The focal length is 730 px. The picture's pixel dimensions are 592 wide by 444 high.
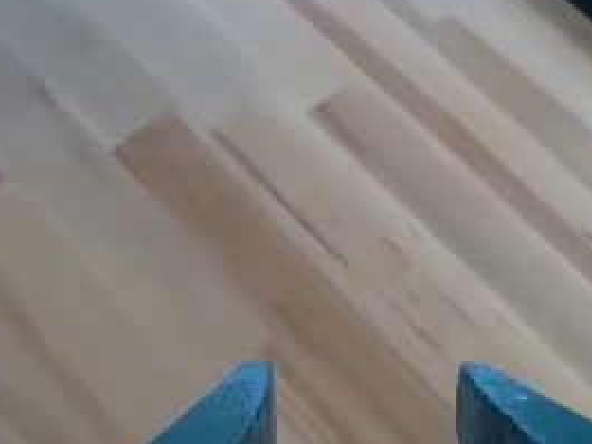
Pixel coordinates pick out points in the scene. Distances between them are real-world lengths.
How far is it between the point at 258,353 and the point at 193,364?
0.029m

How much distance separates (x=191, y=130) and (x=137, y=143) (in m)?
0.027

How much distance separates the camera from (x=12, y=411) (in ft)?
0.948

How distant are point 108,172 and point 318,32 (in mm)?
140

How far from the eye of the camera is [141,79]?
36.8 centimetres

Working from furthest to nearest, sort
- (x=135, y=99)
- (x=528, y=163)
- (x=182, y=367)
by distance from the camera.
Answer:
(x=528, y=163) > (x=135, y=99) > (x=182, y=367)

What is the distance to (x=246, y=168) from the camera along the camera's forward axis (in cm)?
35.6

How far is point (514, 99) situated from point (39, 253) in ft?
0.857

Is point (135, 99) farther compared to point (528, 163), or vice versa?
point (528, 163)

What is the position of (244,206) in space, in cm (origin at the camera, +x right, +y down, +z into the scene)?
(-2.4, -0.7, 34.7)

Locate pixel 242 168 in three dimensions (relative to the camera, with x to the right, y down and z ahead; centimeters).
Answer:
(-2.6, -2.6, 35.6)

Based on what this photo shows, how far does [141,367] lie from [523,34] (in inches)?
11.28

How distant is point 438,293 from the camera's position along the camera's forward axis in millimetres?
344

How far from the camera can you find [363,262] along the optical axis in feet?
1.131

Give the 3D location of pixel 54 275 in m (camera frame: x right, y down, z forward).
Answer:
(-0.105, 0.024, 0.317)

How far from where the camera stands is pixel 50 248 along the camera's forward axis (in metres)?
0.321

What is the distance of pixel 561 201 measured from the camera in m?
0.379

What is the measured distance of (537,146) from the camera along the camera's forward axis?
1.288 feet

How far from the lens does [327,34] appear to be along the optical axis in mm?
401

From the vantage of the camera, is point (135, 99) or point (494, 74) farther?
point (494, 74)

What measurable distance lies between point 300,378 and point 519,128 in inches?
7.35

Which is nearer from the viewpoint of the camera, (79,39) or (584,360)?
(584,360)

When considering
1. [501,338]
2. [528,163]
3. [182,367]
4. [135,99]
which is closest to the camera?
[182,367]
